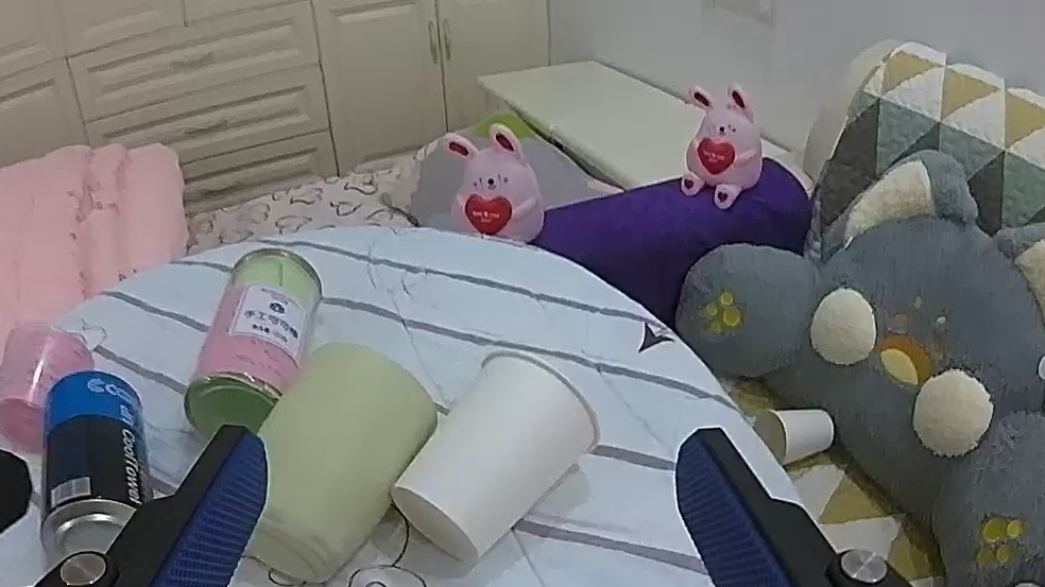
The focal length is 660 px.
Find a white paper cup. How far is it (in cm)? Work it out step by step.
Location: (497, 462)
Opposite edges: (415, 529), (564, 380)
Apparent size = sqrt((564 - 415)^2 + (529 - 380)^2) = 211 px
True size: about 10.0 cm
Distance = focal length * true size / apparent size = 660 * 10.0 / 211 = 31.3 cm
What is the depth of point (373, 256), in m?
0.539
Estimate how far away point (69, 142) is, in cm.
175.6
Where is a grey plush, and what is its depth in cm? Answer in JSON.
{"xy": [917, 359], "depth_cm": 59.4}
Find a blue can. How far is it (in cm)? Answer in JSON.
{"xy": [93, 444], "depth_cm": 29.1}
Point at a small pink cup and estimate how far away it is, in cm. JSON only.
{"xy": [35, 380], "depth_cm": 34.7}
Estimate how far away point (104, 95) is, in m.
1.738
